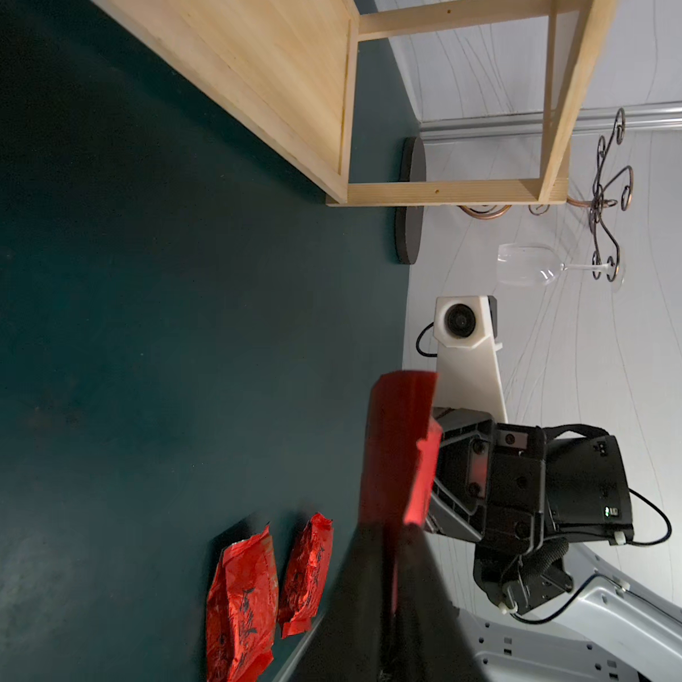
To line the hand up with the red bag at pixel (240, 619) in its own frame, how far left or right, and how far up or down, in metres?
left by 0.103, then down by 0.195
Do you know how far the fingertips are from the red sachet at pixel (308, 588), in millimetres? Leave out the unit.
28
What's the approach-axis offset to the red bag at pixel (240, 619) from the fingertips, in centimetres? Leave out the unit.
8.7
